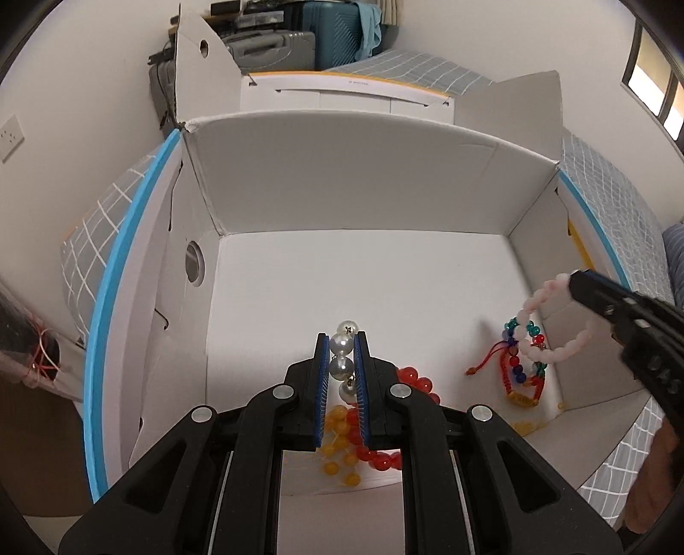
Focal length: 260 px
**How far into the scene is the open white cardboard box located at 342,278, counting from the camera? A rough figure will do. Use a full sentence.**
The depth at the open white cardboard box located at 342,278 is 221mm.

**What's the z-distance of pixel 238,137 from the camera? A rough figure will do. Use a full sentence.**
The depth of pixel 238,137 is 146mm.

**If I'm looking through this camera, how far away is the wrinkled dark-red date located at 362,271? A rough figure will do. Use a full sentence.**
No wrinkled dark-red date in view, so I can't say.

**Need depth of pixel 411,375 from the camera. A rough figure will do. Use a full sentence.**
By my estimate, pixel 411,375 is 176mm from the camera.

